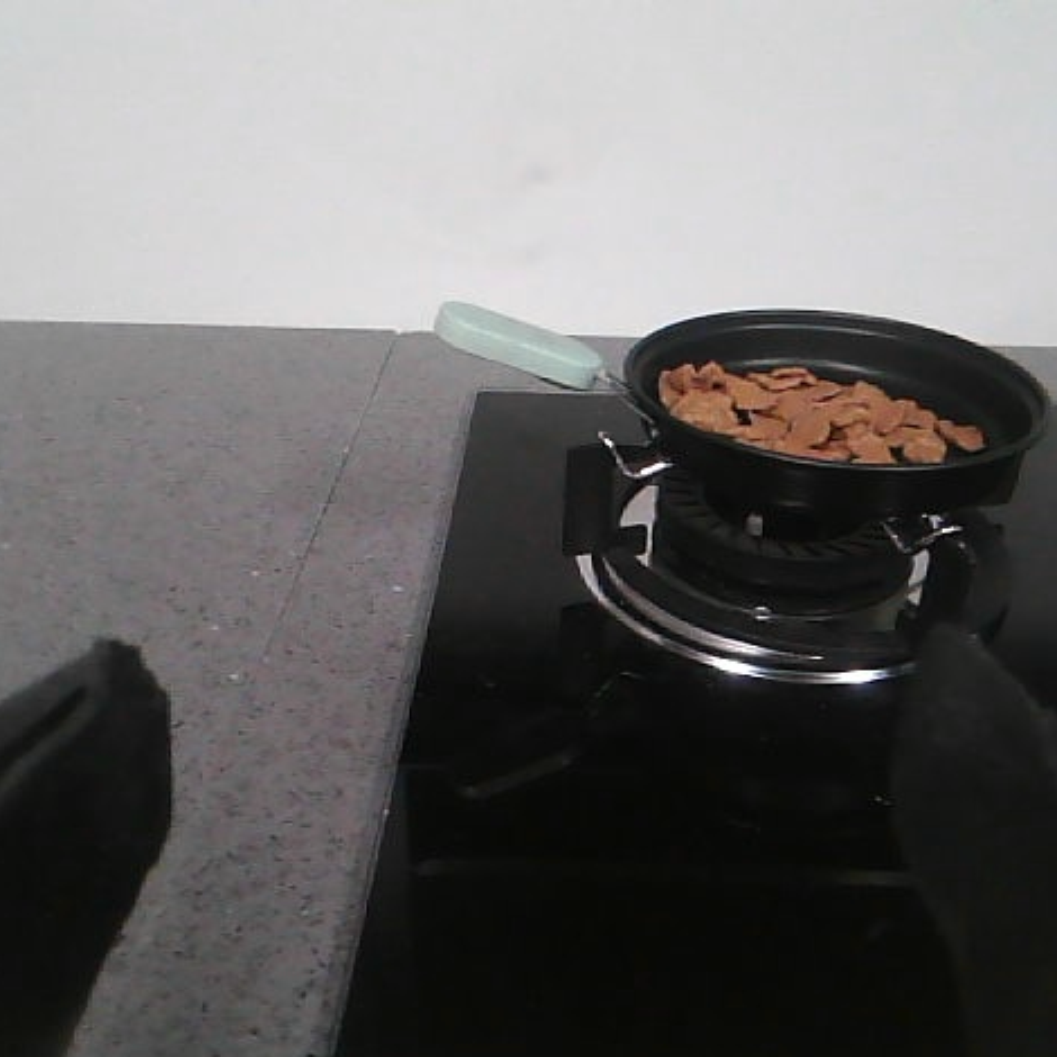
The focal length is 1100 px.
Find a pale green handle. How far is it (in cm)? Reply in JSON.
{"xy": [468, 327], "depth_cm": 39.4}
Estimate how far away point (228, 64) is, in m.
0.642
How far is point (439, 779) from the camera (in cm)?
36.2
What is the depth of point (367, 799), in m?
0.360
